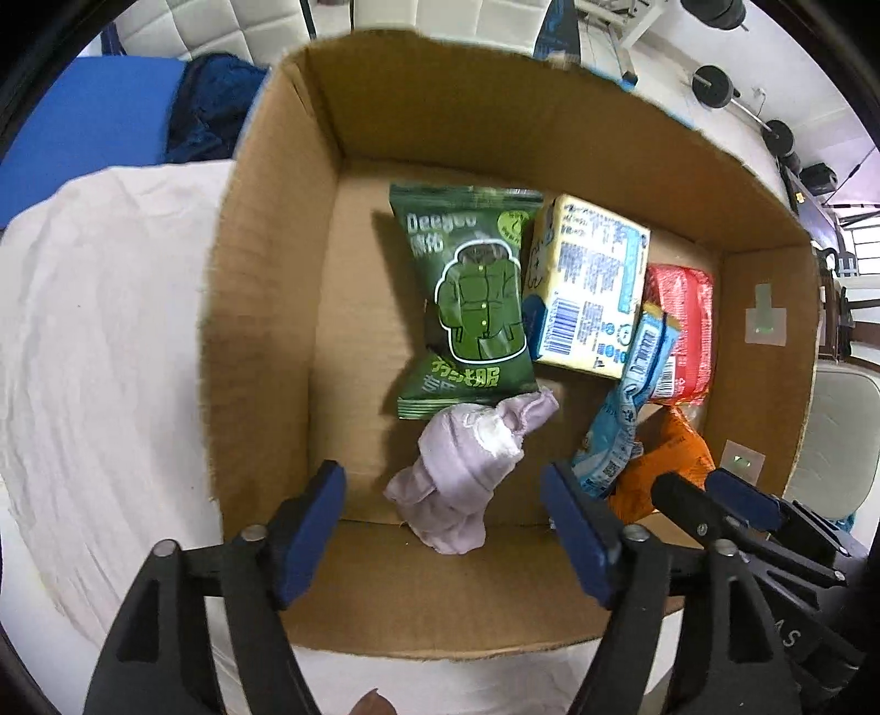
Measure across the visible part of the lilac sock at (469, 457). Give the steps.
Real size ~ 4.4 cm
Edges: (422, 432), (505, 477)
Size in the image = sqrt((505 - 422)**2 + (477 - 432)**2) = 94 px
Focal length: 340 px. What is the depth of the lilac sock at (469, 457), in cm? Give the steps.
Depth = focal length * real size / size in the image = 340 * 4.4 / 94 = 15.9 cm
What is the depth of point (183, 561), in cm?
6.2
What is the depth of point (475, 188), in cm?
15.7
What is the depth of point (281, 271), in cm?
13.3
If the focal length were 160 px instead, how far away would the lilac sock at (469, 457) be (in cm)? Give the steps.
Depth = focal length * real size / size in the image = 160 * 4.4 / 94 = 7.5 cm
